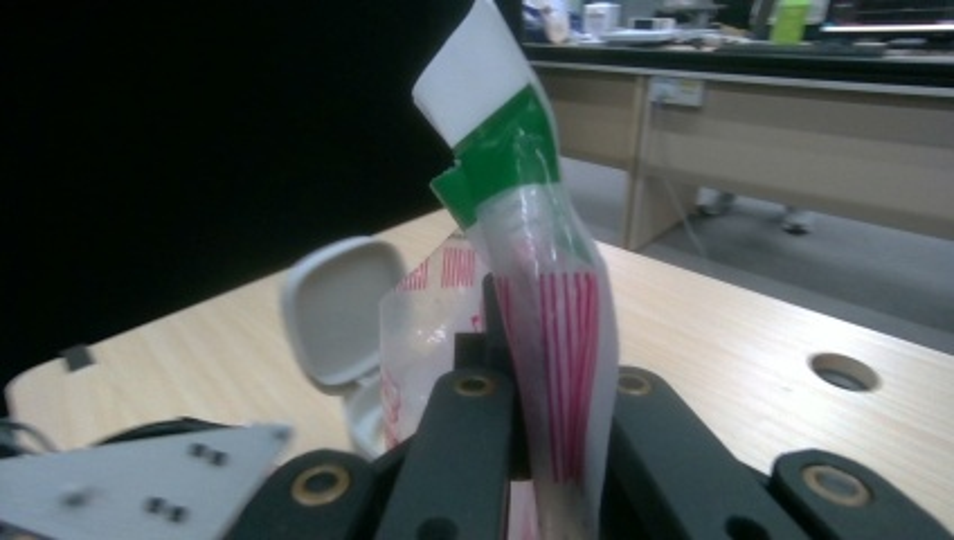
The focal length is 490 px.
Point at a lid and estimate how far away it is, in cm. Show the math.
Position in the image: (338, 280)
Edge pixels: (314, 379), (356, 237)
Size in pixels = sqrt((356 - 314)**2 + (379 - 237)**2) = 148 px
Physical size ~ 7.9 cm
Distance from the camera = focal length * physical size / size in pixels = 490 * 7.9 / 148 = 26.2 cm
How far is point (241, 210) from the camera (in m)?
0.843
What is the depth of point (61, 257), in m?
0.700
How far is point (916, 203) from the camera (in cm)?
128.3
